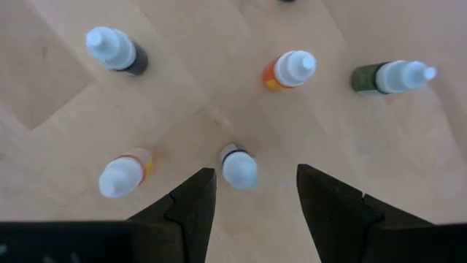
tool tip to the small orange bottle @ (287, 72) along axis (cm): 1.9
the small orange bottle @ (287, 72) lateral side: right
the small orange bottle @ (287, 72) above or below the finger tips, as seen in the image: above
